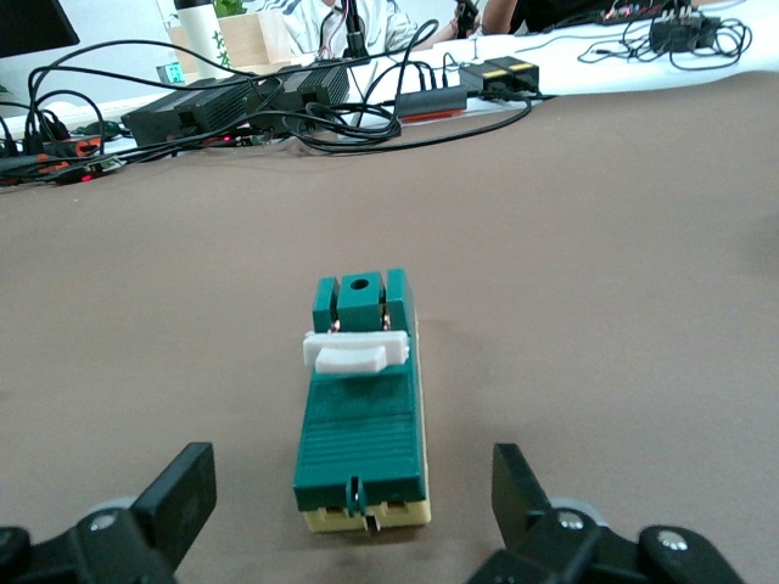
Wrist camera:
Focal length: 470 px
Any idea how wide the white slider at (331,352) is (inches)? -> About 0.6 inches
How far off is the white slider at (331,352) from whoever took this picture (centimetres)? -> About 17.1 centimetres
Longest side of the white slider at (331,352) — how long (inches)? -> About 1.5 inches
